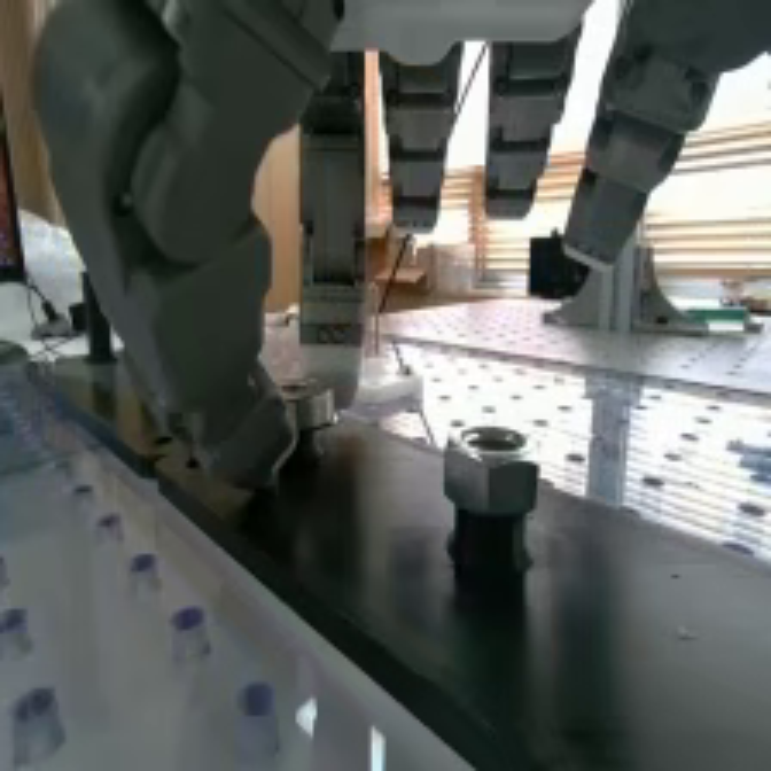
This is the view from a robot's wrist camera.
How wide is the hex nut seen at (487,469) from the gripper's point of view, in cm? Round it. Say it as you would aloud.
Answer: Two centimetres
In this picture, how far from the camera is the hex nut seen at (487,469), in cm? Round it. Say it as you would aloud.
Answer: Nine centimetres
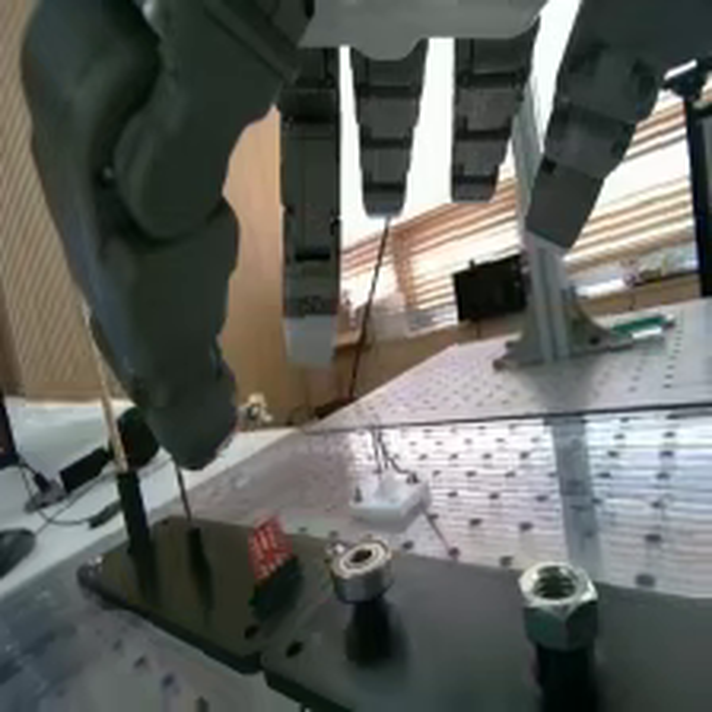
In this picture, how far from the camera is the hex nut seen at (561,599), in cm? Round it. Say it as you would aloud.
Answer: Twelve centimetres
